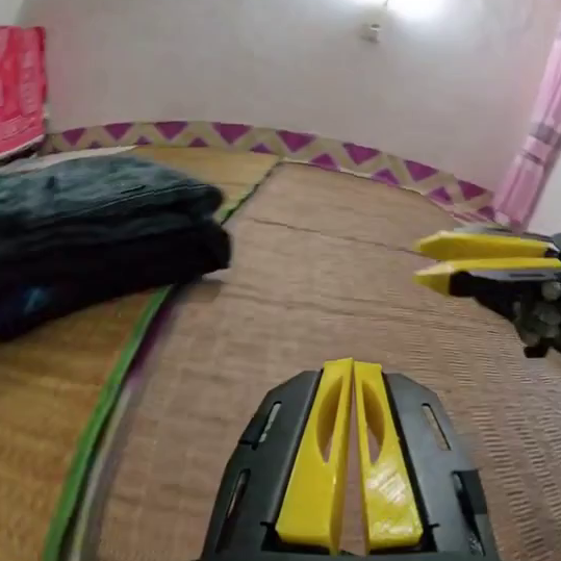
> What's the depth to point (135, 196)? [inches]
Maybe 14.2 in.
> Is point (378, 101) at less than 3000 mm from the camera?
Yes
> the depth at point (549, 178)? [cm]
Roughly 118.9 cm.
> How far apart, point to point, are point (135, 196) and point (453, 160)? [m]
Straight line: 1.818 m.
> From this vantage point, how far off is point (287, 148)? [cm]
Approximately 166.1 cm.
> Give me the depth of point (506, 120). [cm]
Roughly 135.7 cm.
